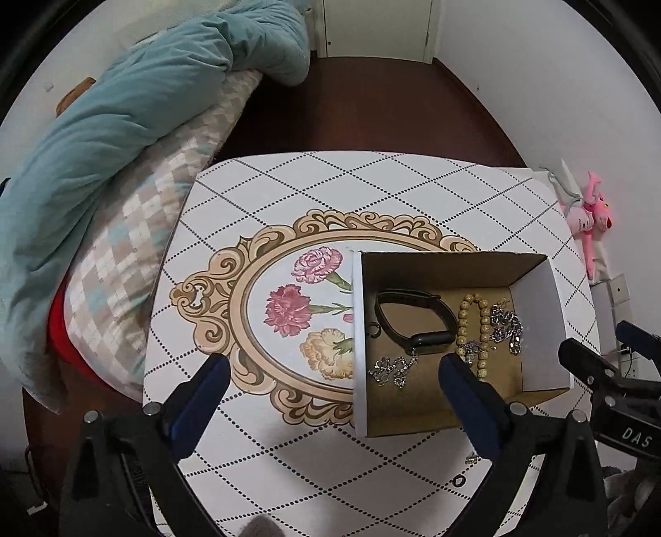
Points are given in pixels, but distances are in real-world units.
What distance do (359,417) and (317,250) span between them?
0.163 m

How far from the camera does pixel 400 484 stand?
0.163 meters

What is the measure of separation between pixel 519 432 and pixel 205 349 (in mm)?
242

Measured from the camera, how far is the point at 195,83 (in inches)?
10.72

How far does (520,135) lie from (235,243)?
1.254 m

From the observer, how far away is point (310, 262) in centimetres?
24.4

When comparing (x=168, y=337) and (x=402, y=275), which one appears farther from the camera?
(x=168, y=337)

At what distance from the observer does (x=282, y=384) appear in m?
0.202

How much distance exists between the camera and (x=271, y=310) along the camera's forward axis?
0.744 ft

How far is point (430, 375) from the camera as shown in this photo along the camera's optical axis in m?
0.198

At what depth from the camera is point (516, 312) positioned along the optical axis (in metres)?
0.211

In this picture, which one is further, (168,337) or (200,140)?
(200,140)

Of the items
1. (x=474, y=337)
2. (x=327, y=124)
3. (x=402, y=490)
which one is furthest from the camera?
(x=327, y=124)

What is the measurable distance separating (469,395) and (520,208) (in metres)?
0.313

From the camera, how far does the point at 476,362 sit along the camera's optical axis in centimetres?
19.8

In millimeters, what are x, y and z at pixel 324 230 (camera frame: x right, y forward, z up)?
(-9, 257, 52)

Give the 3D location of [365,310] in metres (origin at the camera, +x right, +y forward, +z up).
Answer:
(0.028, 0.220, -0.026)
